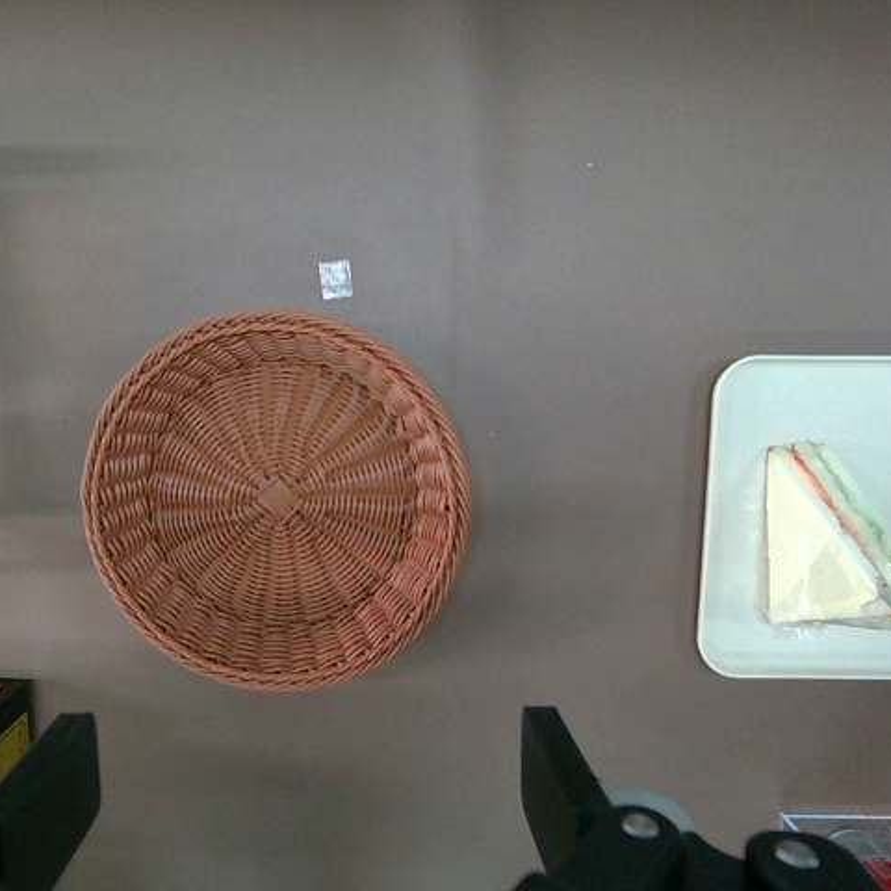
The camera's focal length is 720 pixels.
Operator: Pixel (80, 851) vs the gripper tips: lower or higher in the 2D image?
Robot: lower
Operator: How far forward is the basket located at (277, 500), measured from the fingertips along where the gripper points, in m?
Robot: around 0.420 m
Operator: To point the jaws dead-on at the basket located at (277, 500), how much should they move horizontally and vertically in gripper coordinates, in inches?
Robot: left by 2.0 in / down by 2.1 in
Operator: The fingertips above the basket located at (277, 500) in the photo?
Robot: no
